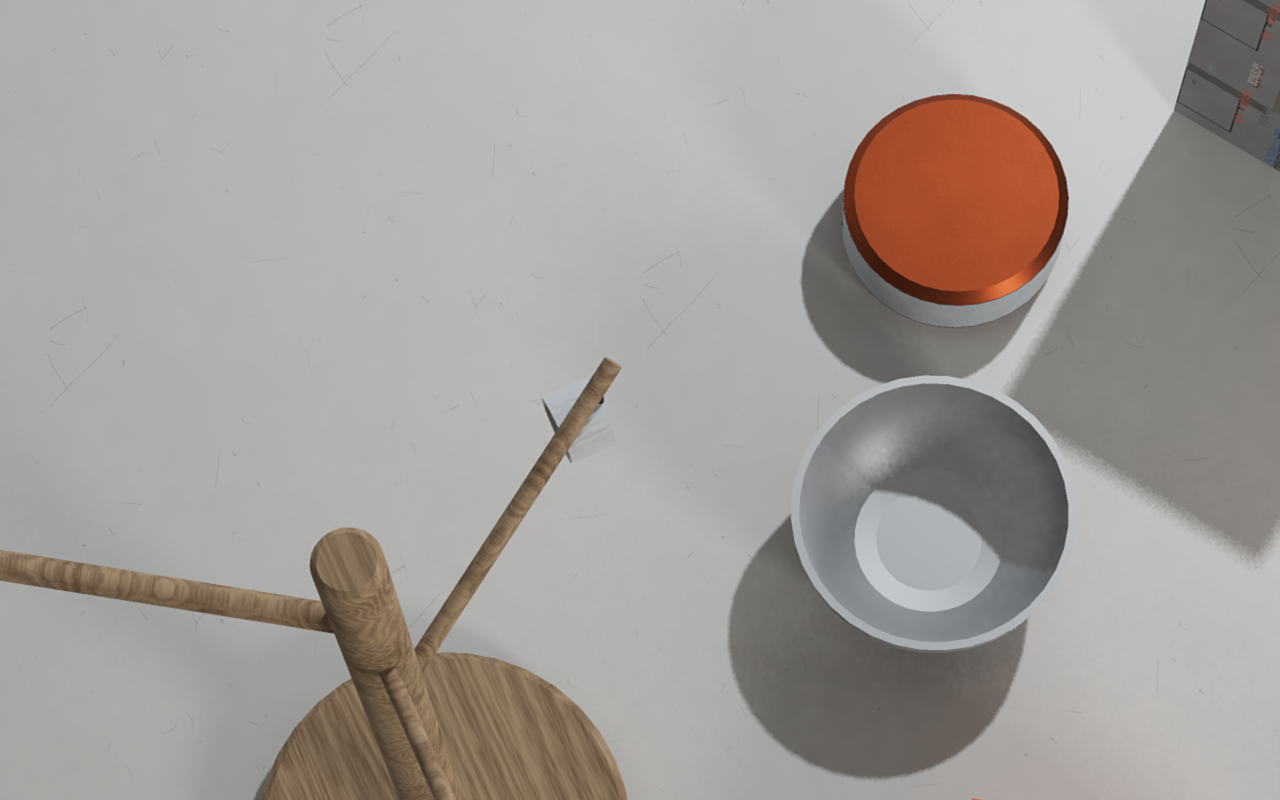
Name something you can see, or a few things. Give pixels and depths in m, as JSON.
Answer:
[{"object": "cap", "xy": [591, 430], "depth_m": 1.237}]

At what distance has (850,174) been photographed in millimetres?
1498

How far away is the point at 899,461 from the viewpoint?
148.9cm

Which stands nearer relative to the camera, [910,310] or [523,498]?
[523,498]

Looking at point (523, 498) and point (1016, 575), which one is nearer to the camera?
point (523, 498)

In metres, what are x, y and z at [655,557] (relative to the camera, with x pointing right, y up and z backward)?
(0.006, -0.059, -1.488)

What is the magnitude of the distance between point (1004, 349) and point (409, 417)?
0.228m

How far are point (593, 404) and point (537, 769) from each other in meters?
0.267

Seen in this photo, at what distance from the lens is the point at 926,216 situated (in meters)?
1.490

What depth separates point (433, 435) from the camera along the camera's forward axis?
4.937 ft

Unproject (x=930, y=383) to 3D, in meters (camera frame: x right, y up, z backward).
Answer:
(0.107, 0.006, -1.461)

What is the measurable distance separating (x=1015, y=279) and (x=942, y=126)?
0.066m

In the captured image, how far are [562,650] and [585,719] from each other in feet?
0.108

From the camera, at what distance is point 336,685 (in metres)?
1.476

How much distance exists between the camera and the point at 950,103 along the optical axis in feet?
4.931

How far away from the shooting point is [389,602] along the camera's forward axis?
3.637ft

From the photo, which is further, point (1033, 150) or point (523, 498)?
point (1033, 150)

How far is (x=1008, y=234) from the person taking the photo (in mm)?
1487
